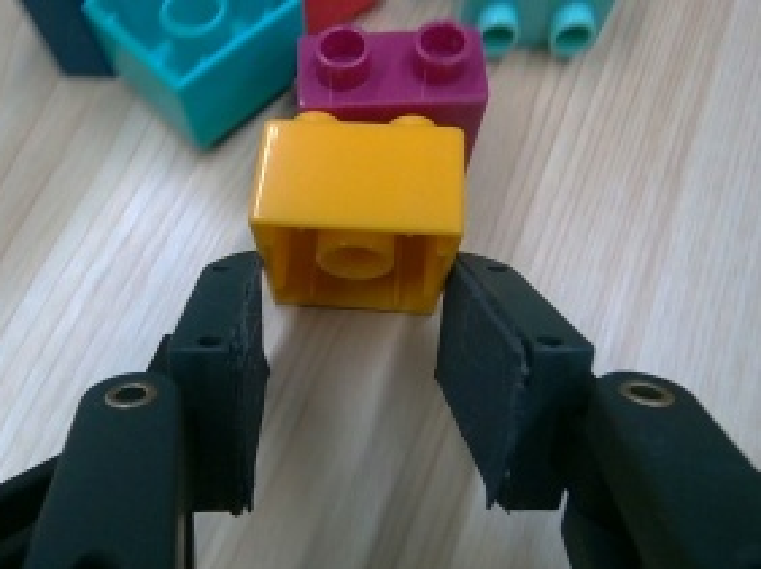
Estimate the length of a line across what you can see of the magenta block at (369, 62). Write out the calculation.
Physical span ≈ 3.3 cm
Edges: (301, 43), (487, 97)
Apparent span = √((487 − 301)² + (97 − 43)²) = 194 px
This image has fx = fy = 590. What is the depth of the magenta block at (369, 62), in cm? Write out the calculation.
Distance from the camera = focal length × physical span ÷ apparent span = 590 × 3.3 ÷ 194 = 10.0 cm
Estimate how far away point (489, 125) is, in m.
0.128
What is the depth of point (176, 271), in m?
0.120
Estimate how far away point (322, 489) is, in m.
0.105
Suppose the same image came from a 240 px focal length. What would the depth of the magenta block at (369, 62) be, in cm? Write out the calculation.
Distance from the camera = focal length × physical span ÷ apparent span = 240 × 3.3 ÷ 194 = 4.1 cm
